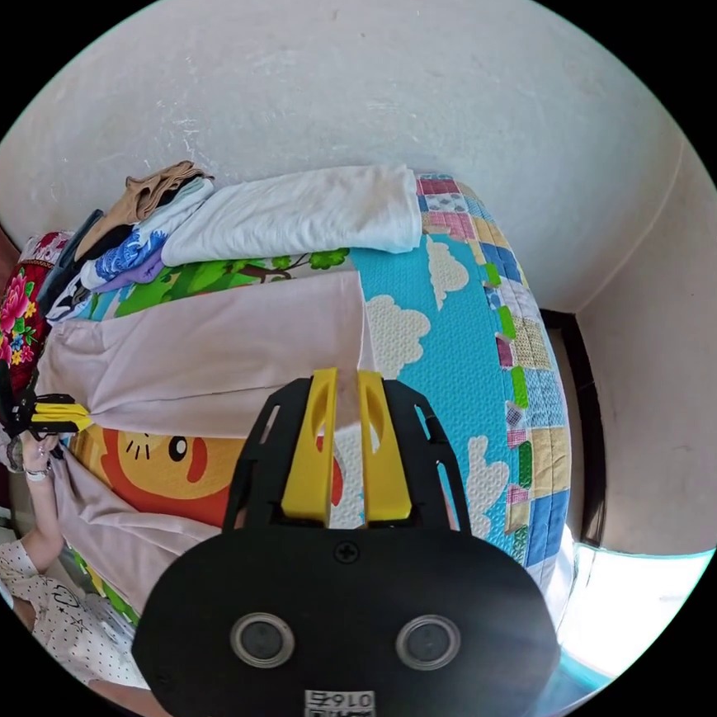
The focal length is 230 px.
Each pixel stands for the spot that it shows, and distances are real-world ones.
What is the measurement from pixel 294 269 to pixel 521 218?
800 millimetres

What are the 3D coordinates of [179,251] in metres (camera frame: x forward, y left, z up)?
(0.368, 0.367, 0.231)

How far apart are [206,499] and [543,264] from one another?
127.4 cm

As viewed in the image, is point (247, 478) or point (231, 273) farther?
point (231, 273)

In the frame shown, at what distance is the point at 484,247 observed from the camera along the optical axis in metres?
0.379

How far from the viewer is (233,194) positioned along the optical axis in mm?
456

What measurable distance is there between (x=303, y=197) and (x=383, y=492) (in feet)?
1.601

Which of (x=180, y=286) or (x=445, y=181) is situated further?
(x=445, y=181)

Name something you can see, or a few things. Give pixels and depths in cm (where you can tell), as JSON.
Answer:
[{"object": "wall", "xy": [360, 78]}, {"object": "folded white cloth", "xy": [294, 214], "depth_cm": 32.5}, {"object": "pink pants", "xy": [212, 359]}]

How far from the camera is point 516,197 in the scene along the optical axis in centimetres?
55.4

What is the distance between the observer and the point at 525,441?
0.210 m

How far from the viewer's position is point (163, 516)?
0.586 feet

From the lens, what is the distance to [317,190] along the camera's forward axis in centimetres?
40.1

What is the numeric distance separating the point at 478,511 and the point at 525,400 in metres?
0.137

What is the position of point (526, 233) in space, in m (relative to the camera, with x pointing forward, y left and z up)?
(0.672, -0.630, 0.474)

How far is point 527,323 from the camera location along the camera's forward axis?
0.317 meters

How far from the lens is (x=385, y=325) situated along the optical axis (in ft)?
0.959

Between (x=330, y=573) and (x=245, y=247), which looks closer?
(x=330, y=573)
